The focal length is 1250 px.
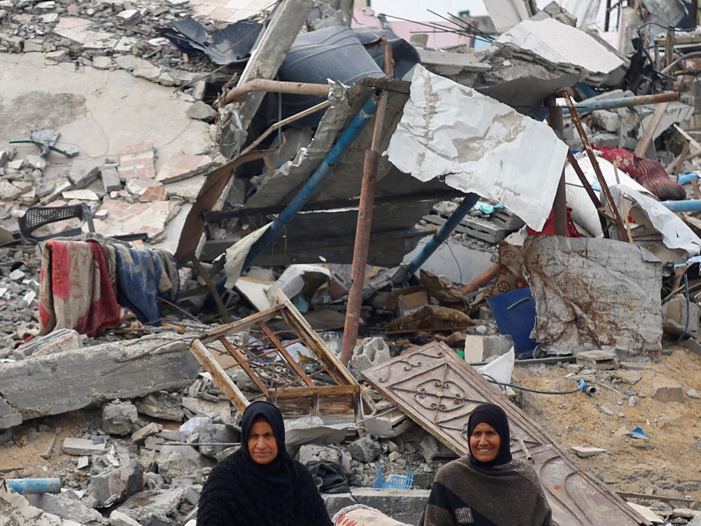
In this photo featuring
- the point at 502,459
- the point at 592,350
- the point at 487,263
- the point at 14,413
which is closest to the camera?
the point at 502,459

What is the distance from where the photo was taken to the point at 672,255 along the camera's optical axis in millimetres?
11557

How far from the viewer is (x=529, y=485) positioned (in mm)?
4485

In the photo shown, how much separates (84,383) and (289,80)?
6.44m

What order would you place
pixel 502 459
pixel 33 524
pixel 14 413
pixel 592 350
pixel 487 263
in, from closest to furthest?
pixel 502 459 → pixel 33 524 → pixel 14 413 → pixel 592 350 → pixel 487 263

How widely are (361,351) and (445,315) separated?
1.42 m

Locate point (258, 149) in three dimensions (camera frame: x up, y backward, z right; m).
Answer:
(1.25, -13.99, -1.01)

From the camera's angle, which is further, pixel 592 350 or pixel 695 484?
pixel 592 350

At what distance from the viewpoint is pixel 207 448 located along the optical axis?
8.50 m

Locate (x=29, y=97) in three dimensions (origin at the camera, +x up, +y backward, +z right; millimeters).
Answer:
(2084, -16088, -4045)

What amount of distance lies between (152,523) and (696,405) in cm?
464

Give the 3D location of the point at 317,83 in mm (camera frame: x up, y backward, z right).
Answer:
(1864, -13196, -340)

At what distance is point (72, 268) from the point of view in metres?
10.0

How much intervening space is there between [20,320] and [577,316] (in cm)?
485

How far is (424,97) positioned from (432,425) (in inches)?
99.1

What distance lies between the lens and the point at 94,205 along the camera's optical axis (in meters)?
13.7

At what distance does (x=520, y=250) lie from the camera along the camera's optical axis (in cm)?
1071

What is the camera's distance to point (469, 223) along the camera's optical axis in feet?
44.3

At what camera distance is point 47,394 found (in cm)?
870

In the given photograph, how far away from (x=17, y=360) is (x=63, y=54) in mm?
8600

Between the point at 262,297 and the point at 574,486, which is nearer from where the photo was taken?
the point at 574,486

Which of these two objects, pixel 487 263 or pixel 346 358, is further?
pixel 487 263

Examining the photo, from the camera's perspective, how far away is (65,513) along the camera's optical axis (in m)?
7.45
